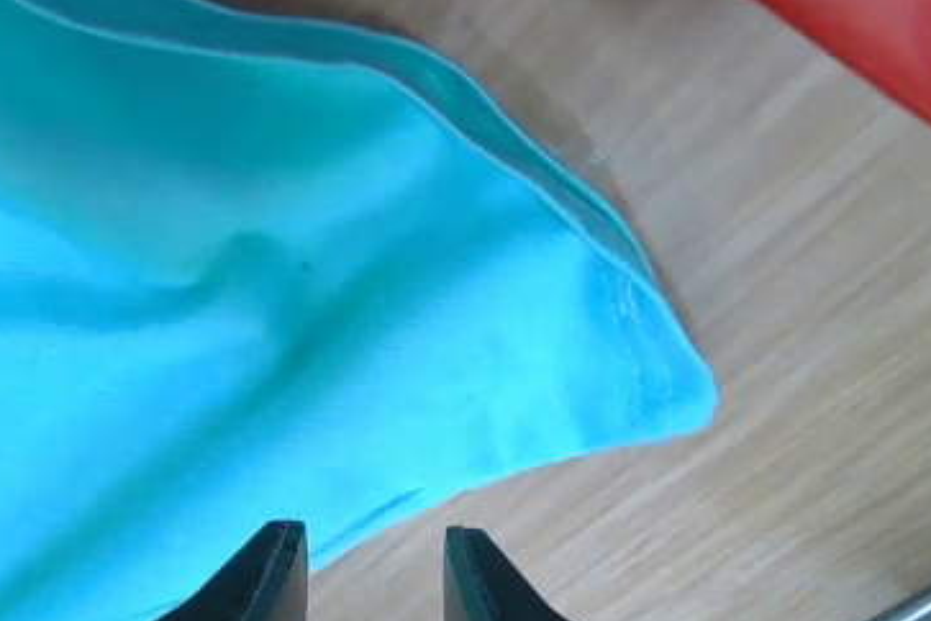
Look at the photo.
After a 3 cm push forward along its pointing axis, is the end effector still shy of the cloth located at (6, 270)? -> Yes
Estimate how far the cloth sits to the left or right of the gripper tips. In centimeters, please. No need to be exact. -> 7 cm left
